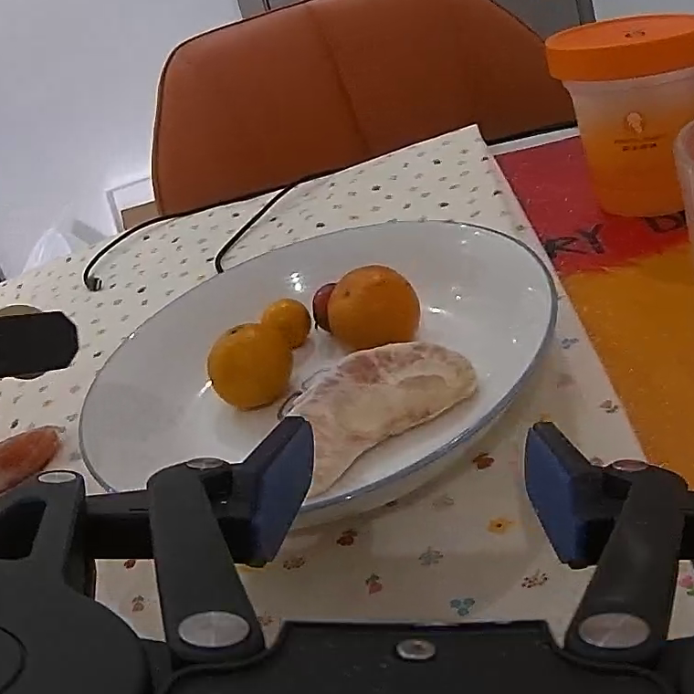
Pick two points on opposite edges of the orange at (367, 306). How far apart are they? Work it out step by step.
Real size: about 4.1 cm
Edges: (328, 314), (416, 298)
Size in the image = sqrt((416 - 328)^2 + (314 - 298)^2) = 89 px
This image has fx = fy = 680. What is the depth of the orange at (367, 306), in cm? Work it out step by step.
Distance from the camera = focal length * real size / size in the image = 680 * 4.1 / 89 = 31.3 cm
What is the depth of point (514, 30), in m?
0.742
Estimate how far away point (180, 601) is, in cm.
6.0
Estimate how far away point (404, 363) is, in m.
0.271
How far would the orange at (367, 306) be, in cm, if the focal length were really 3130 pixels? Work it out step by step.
Distance from the camera = focal length * real size / size in the image = 3130 * 4.1 / 89 = 144.2 cm
